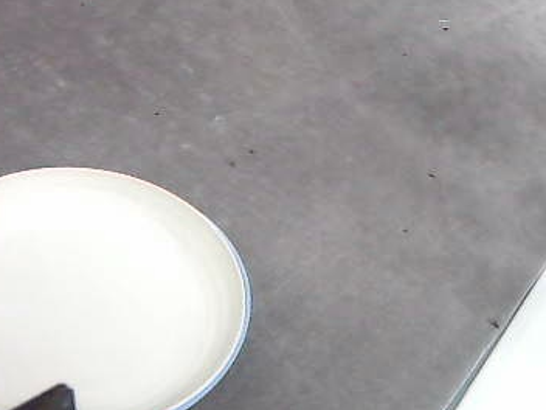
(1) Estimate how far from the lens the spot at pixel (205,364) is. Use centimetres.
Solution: about 45.9 centimetres
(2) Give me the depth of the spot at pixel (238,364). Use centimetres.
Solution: about 46.9 centimetres
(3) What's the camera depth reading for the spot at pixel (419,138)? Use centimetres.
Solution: about 67.0 centimetres
